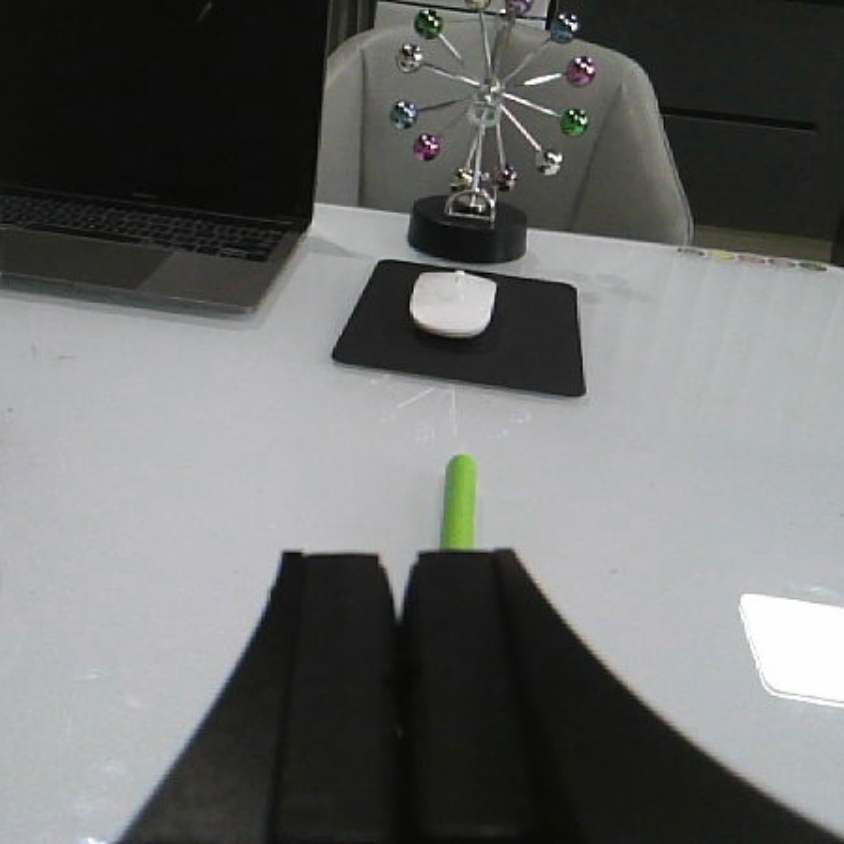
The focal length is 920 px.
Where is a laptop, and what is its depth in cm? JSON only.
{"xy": [153, 78], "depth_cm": 79.7}
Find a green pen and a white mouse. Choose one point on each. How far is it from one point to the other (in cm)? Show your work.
Green pen: pixel (461, 468), depth: about 46.3 cm
White mouse: pixel (450, 299), depth: about 64.7 cm
Gap across the image: about 9.9 cm
Depth gap = 64.7 - 46.3 = 18.4 cm
Distance = sqrt(gap across the image^2 + depth gap^2) = sqrt(9.9^2 + 18.4^2) = 20.9 cm
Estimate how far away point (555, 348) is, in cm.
63.9
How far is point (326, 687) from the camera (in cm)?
9.0
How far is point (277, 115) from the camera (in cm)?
79.4
